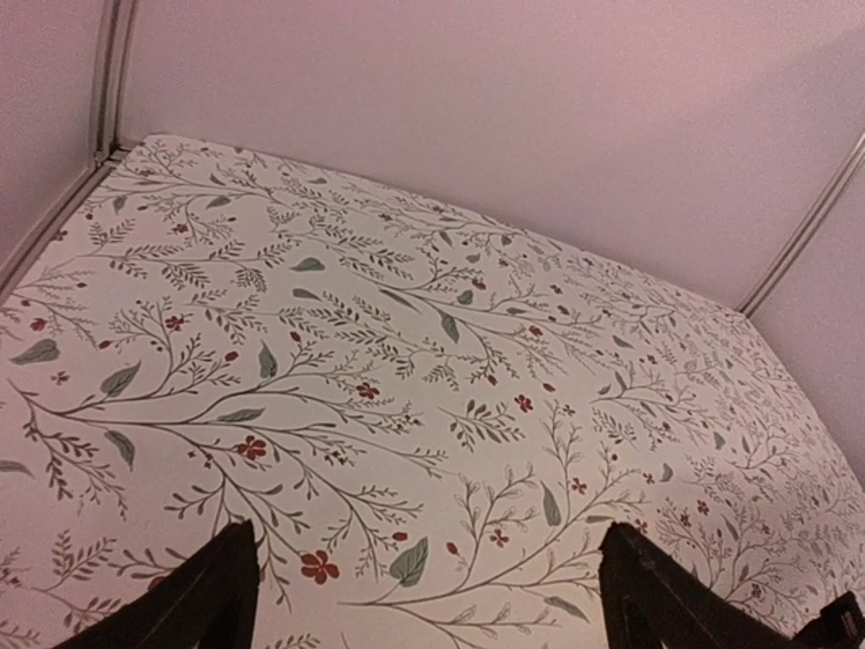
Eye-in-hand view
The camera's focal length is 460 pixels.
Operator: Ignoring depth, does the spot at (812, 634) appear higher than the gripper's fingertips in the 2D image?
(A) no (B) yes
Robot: (A)
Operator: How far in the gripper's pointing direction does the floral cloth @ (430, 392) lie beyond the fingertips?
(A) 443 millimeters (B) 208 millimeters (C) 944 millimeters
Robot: (B)
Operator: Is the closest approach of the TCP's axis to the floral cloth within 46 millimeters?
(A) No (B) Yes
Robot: (A)
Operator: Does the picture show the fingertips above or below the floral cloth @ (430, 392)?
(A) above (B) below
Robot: (B)
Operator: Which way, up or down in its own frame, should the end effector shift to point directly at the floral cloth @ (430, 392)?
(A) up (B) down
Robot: (B)
